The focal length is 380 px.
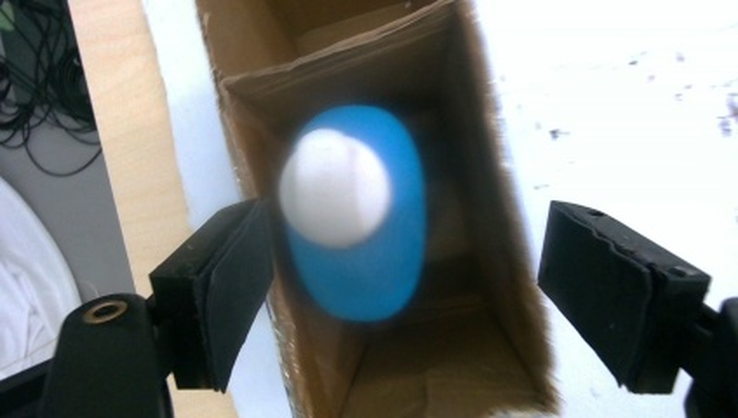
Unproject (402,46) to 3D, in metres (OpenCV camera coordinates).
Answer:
(0.014, -0.067, 0.154)

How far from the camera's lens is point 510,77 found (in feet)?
0.947

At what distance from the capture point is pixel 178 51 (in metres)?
0.334

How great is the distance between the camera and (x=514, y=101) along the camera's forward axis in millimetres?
288

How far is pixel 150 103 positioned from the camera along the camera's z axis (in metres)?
0.348

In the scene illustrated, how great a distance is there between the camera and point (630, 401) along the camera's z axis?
27.6 centimetres

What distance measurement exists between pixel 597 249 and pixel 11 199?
1.499m

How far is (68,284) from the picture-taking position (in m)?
1.079

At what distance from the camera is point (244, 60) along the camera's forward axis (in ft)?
0.580

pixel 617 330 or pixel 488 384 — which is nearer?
pixel 617 330

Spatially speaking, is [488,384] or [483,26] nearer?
[488,384]

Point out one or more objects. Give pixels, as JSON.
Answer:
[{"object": "box", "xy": [486, 175]}, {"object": "blue bottle", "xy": [375, 262]}]

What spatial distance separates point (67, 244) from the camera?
1.101 meters

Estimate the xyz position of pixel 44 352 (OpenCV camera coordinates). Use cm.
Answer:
(-89.5, 39.5, 103.3)

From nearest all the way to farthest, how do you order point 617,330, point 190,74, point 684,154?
point 617,330, point 684,154, point 190,74

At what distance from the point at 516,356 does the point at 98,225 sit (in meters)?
1.247

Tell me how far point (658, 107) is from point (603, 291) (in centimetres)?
27.4

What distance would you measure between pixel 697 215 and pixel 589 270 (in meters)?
0.269
